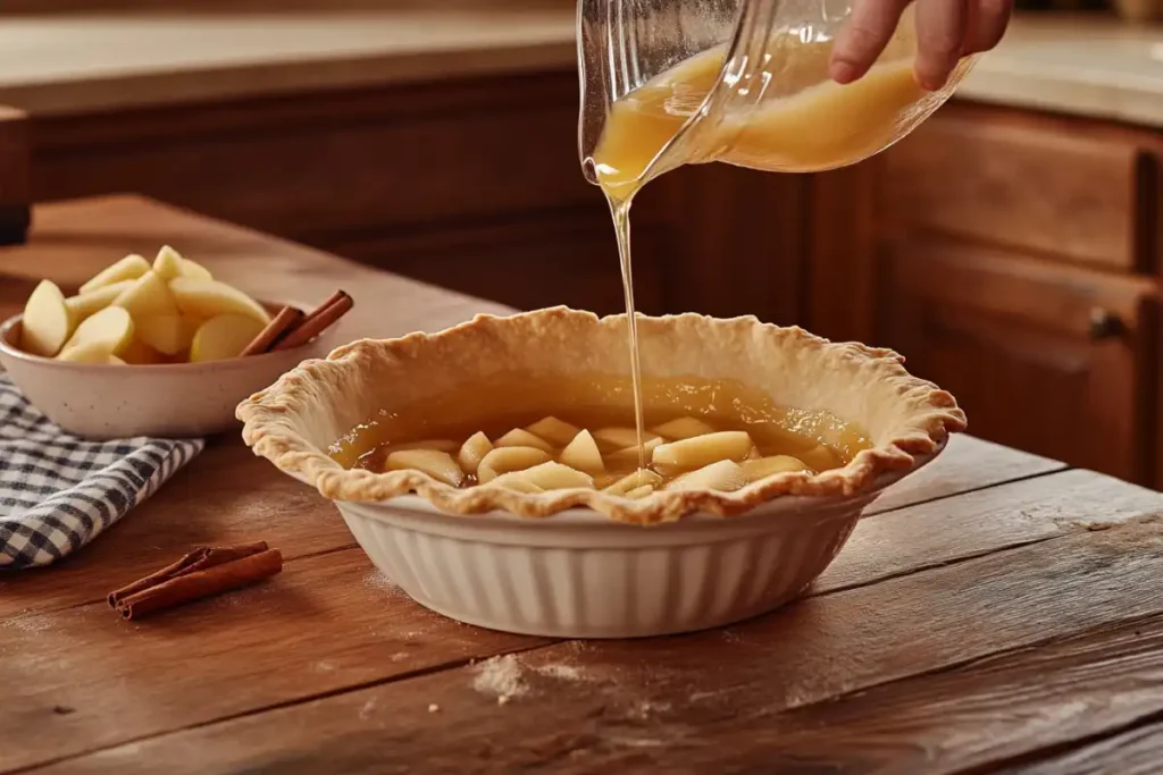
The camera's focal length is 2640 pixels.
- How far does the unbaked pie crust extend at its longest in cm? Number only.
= 28.3
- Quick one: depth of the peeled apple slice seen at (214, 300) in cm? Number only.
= 117.6
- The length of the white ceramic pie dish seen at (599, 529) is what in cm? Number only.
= 24.5
